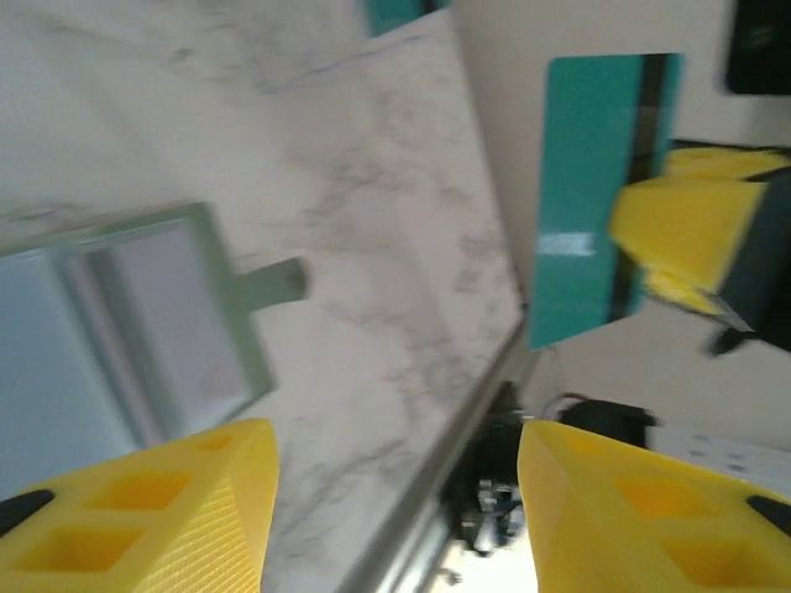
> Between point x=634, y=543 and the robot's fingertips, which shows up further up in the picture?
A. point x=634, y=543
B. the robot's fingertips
B
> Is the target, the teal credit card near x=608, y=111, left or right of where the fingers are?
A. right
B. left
A
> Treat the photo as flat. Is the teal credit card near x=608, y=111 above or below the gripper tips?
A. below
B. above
B
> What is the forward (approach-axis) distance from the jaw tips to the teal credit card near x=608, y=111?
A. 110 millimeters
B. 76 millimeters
B
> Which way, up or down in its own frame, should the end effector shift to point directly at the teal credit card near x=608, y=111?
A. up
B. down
A
